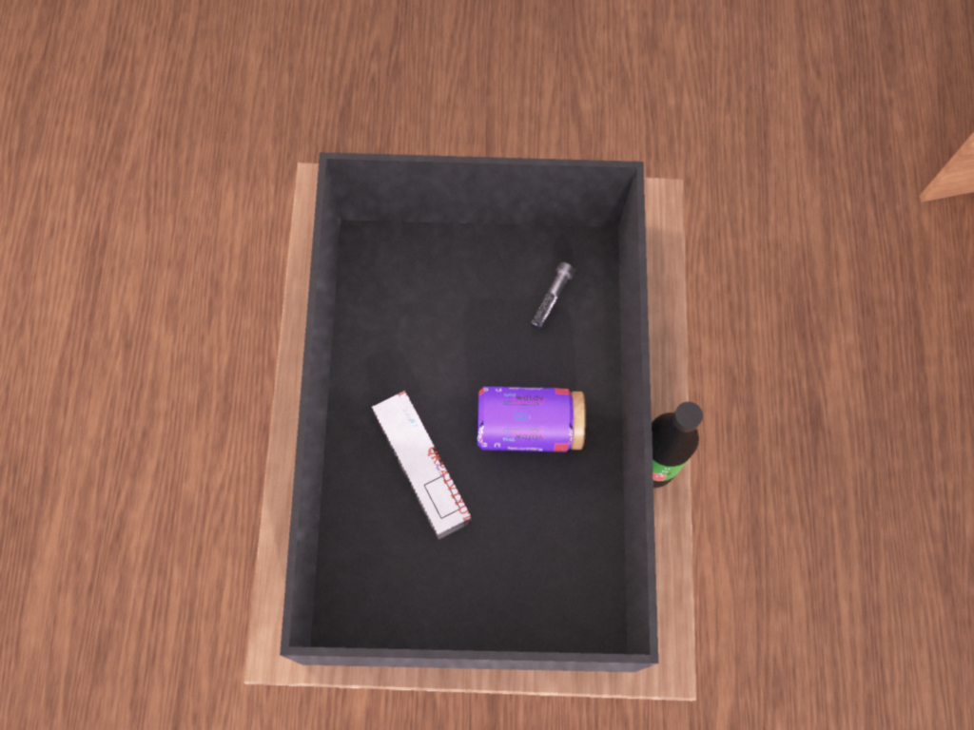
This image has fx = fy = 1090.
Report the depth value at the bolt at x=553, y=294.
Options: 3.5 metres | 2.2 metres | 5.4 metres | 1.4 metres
1.4 metres
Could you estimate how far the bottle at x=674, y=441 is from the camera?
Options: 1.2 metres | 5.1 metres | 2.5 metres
1.2 metres
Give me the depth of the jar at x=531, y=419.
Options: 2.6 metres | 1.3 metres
1.3 metres
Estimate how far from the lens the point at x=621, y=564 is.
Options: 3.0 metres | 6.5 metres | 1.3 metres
1.3 metres
